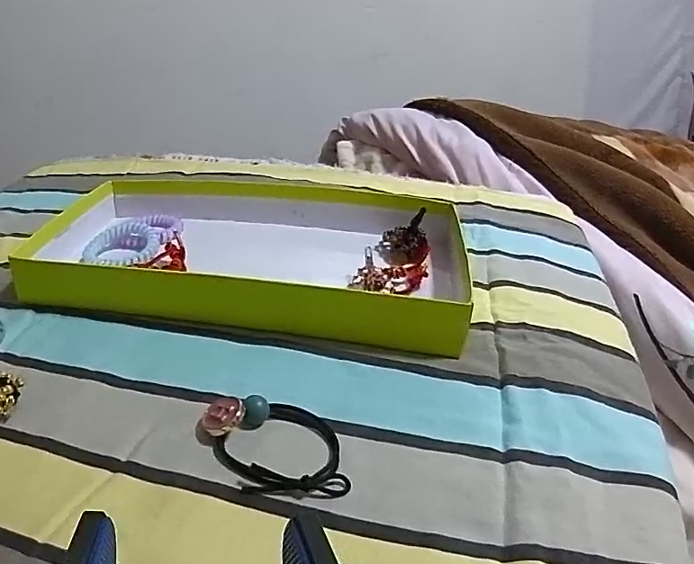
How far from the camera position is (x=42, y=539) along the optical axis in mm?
169

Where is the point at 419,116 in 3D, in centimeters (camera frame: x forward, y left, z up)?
(78.7, -11.4, 24.2)

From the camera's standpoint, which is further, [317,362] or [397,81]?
[397,81]

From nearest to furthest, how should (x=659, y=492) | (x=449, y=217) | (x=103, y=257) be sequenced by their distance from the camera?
1. (x=659, y=492)
2. (x=103, y=257)
3. (x=449, y=217)

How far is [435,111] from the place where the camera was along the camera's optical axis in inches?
32.15

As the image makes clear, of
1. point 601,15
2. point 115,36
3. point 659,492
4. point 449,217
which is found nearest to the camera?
point 659,492

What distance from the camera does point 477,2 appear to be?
147.5 cm

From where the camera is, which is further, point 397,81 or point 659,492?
point 397,81

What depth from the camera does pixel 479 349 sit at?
0.30 metres

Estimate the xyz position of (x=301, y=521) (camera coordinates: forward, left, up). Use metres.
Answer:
(0.106, 0.008, -0.049)

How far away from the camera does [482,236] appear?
43.4cm

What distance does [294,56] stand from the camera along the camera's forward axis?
137.0cm

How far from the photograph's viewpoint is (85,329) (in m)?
0.29

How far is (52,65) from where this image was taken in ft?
3.75

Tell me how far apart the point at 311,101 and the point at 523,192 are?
939 millimetres

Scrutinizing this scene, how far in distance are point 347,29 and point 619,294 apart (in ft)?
3.78

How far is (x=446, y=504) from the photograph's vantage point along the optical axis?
209mm

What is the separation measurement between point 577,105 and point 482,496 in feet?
6.15

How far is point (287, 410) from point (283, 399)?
0.040 ft

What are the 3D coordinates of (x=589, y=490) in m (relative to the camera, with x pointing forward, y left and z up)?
(0.218, -0.113, -0.084)

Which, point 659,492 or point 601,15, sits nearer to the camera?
point 659,492
